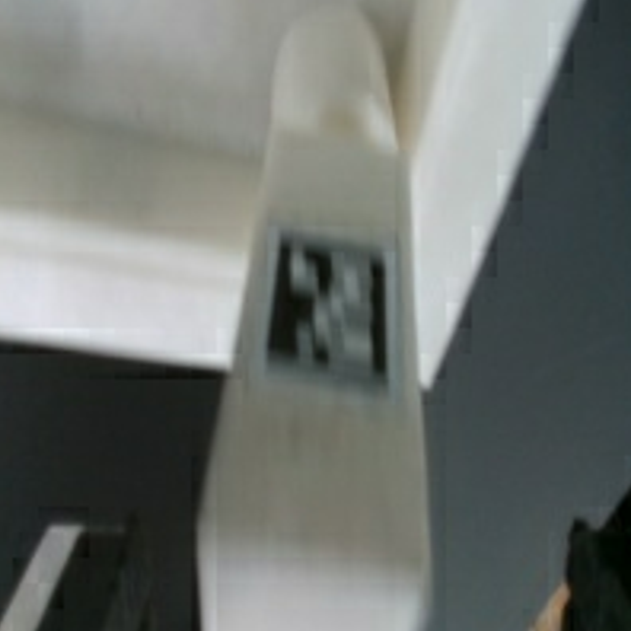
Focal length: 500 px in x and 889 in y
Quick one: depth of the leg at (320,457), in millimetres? It's about 81 millimetres away.
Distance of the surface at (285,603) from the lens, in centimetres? About 7.7 centimetres.
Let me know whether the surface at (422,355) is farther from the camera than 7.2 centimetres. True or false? true
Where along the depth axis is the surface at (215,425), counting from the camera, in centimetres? 22.0 centimetres.
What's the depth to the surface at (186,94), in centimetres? About 14.2 centimetres from the camera.
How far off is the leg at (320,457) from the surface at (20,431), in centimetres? Just about 18.2 centimetres.
